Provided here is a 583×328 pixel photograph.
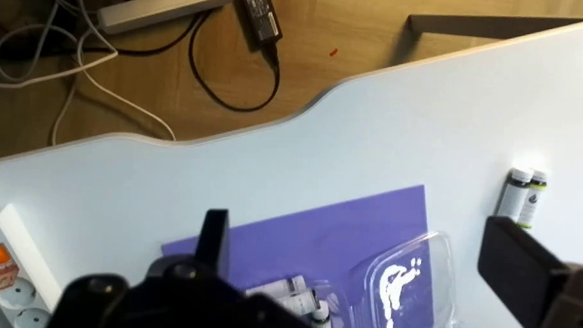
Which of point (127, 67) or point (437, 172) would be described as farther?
point (127, 67)

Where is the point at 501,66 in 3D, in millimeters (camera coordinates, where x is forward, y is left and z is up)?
(570, -245, 114)

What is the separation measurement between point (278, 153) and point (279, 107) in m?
0.833

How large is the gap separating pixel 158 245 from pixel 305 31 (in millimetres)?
923

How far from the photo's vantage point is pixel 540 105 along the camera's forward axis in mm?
595

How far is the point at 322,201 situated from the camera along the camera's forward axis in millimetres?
568

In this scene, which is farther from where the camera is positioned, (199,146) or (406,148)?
(406,148)

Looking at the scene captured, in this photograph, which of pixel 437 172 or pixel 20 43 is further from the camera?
pixel 20 43

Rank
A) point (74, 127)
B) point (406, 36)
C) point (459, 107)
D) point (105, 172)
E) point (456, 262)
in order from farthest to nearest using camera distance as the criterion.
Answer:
point (406, 36) → point (74, 127) → point (456, 262) → point (459, 107) → point (105, 172)

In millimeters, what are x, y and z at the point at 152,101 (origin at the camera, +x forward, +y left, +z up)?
(1267, 379, 170)

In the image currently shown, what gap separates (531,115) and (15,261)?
61.7 cm

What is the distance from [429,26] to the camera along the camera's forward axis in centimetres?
125.8

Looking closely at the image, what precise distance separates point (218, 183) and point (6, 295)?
0.255 m

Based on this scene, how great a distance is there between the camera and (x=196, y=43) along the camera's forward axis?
4.110ft

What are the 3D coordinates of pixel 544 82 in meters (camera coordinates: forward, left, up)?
(0.588, -0.304, 0.098)

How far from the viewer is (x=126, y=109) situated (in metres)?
1.247

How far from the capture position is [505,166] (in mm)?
611

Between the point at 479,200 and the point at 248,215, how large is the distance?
299mm

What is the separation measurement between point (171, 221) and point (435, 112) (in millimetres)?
334

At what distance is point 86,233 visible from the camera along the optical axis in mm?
517

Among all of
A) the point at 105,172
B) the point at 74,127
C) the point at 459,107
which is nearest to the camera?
the point at 105,172

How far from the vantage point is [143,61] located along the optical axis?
123.4 centimetres

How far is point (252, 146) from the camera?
0.533 metres
